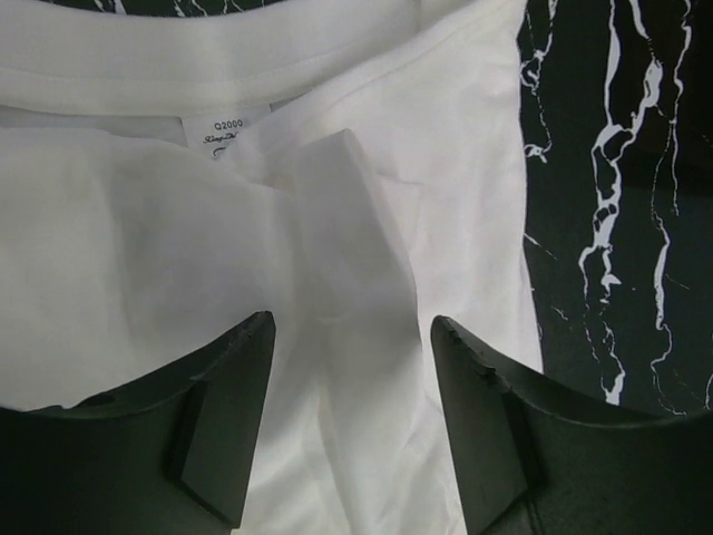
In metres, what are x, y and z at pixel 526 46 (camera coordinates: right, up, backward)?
(0.069, 0.092, -0.176)

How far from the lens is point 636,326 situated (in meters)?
0.233

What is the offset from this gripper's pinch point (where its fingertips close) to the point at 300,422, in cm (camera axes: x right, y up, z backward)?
(-2.0, -3.7, -1.2)

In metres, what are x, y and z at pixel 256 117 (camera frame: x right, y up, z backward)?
(-0.034, 0.051, -0.144)

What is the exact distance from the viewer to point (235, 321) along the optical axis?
148 mm

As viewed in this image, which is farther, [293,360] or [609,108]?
[609,108]

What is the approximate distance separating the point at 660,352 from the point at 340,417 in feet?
0.645

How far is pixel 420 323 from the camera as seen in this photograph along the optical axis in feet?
0.571

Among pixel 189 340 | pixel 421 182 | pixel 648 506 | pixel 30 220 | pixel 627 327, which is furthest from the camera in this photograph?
pixel 627 327

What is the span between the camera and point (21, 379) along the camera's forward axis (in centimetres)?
12.9

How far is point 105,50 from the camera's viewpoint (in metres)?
0.127

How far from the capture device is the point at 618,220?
8.38 inches

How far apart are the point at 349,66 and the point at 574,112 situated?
0.106 meters

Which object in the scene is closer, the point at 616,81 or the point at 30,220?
the point at 30,220

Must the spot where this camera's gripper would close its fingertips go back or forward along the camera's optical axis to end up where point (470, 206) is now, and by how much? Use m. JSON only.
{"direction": "forward", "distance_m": 0.027}

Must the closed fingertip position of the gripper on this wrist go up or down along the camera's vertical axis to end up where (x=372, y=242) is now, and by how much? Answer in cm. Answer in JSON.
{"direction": "up", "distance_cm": 2.9}

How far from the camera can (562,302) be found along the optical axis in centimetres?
21.0

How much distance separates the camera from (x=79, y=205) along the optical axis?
0.417ft

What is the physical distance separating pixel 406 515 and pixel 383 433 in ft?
0.137

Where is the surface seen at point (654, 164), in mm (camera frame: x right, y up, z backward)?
(148, 53, -214)

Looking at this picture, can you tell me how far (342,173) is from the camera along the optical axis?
0.146 meters

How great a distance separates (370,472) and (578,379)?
0.126 metres

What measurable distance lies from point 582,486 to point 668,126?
0.224m

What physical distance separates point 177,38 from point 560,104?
0.154 metres

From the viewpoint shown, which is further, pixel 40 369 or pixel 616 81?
pixel 616 81

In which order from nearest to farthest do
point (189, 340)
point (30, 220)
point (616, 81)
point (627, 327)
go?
1. point (30, 220)
2. point (189, 340)
3. point (616, 81)
4. point (627, 327)

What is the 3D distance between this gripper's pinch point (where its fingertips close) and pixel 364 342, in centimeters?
1.0
